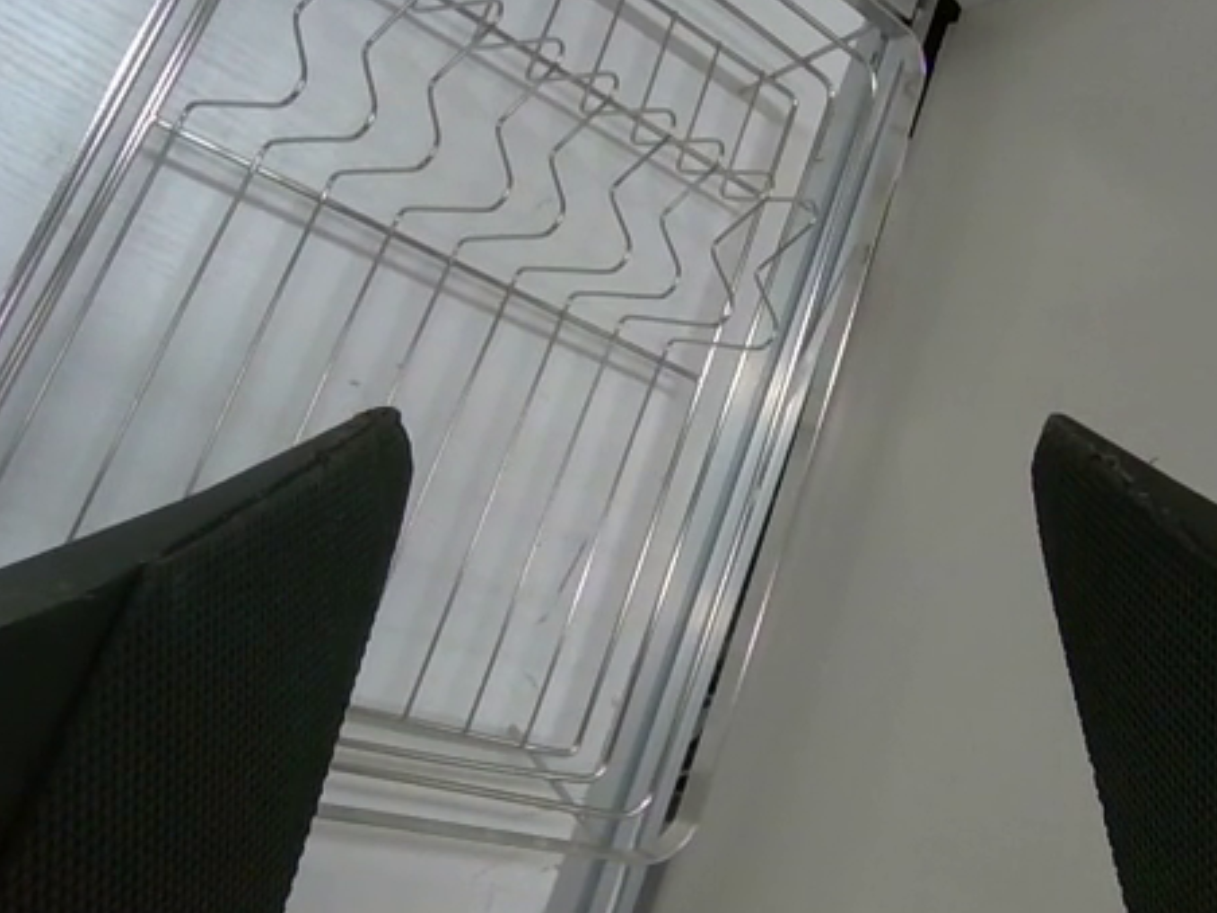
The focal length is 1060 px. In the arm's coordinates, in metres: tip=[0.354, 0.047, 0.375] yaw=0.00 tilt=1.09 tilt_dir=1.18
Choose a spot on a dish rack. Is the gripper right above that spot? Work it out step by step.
Dish rack: at (480, 230)
Spot straight below the gripper: (238, 398)
Error right in the picture ≈ 0.103 m
Error up in the picture ≈ 0.081 m
Picture right, in the arm's axes = (cos(yaw), sin(yaw)) = (cos(0.00), sin(0.00)) = (1.000, 0.000)
Picture up, in the arm's axes = (-sin(yaw), cos(yaw)) = (0.000, 1.000)
Move = error right × picture right + error up × picture up = 0.103 × (1.000, 0.000) + 0.081 × (0.000, 1.000) = (0.103, 0.081) m
New position = tip + move = (0.354, 0.047) + (0.103, 0.081) = (0.457, 0.128) m
Distance to move = √(0.103² + 0.081²) = 0.131 m
Lined up (within 0.02 m)? 0.131 ≥ 0.02, so no
